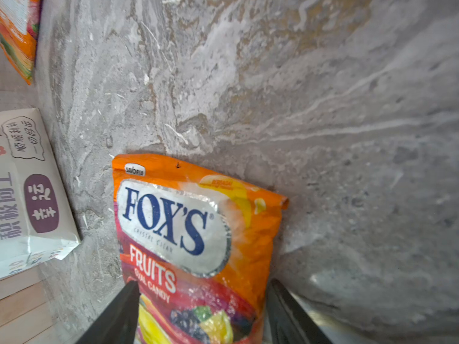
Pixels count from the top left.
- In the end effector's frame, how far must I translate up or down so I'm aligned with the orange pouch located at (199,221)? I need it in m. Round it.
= up: 0.03
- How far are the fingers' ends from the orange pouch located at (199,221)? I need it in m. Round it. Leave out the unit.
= 0.03
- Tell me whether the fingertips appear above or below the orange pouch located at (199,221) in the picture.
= below
